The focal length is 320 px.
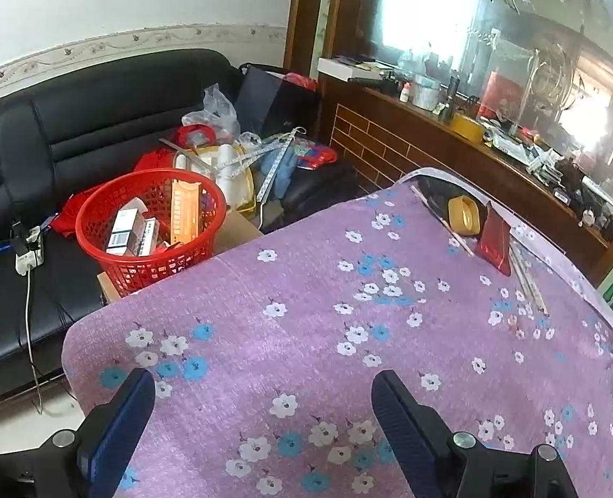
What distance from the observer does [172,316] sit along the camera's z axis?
0.308 meters

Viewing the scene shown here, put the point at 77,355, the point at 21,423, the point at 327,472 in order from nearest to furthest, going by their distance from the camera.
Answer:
the point at 327,472, the point at 77,355, the point at 21,423

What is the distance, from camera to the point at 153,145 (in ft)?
3.555

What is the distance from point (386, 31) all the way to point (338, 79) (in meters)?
0.354

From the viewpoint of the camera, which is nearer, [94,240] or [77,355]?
[77,355]

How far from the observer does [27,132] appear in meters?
0.743

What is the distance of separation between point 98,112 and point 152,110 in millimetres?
214

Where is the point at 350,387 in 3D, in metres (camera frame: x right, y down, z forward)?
(0.046, 0.134, 0.294)

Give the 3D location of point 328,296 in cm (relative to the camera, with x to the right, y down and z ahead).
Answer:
(2.6, 5.6, 37.9)

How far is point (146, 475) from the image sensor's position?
0.186 meters

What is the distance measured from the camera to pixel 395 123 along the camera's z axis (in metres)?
1.022

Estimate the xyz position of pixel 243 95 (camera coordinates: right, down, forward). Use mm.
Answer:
(-235, -625, 1177)

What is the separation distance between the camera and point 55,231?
31.68 inches

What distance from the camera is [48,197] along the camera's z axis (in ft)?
2.780

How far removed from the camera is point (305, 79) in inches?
48.69

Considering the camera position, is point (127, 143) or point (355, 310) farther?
point (127, 143)

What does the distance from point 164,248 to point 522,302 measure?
59.6 centimetres

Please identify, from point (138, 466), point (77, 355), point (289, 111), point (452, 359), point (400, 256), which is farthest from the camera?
point (289, 111)

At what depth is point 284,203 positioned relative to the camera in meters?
1.061

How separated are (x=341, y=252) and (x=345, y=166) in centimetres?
80.6

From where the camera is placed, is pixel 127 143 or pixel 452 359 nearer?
pixel 452 359

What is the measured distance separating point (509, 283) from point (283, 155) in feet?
2.863
